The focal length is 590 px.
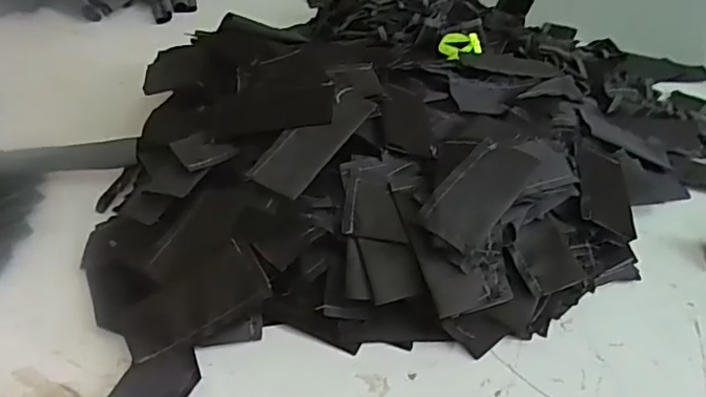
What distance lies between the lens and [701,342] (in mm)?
500

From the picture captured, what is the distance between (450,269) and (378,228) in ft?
0.212

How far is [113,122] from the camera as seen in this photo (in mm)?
707

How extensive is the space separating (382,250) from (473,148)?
0.122m

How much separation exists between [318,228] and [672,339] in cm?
31.3

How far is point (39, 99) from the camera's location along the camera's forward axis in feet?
2.415

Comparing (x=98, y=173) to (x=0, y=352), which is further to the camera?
(x=98, y=173)

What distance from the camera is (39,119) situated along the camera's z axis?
2.321ft

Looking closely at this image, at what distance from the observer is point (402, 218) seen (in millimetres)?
474

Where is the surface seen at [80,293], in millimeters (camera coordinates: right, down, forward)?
(-235, 82, 513)

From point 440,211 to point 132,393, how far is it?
0.881 ft

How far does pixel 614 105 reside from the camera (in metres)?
0.734

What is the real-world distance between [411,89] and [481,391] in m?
0.288

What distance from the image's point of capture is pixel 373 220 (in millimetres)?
476

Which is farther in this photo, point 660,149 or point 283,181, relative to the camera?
point 660,149

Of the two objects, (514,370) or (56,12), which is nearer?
(514,370)

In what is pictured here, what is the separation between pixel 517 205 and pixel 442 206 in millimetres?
64

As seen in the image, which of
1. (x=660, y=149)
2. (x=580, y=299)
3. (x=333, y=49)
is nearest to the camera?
(x=580, y=299)

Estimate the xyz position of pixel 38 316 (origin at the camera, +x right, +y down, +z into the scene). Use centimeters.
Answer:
(-26.4, 9.9, 49.8)

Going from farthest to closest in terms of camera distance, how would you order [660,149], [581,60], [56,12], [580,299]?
1. [56,12]
2. [581,60]
3. [660,149]
4. [580,299]

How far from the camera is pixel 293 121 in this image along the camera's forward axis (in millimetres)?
517

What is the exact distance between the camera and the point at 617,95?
741 mm

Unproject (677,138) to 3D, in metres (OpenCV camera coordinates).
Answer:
(0.383, -0.071, 0.703)
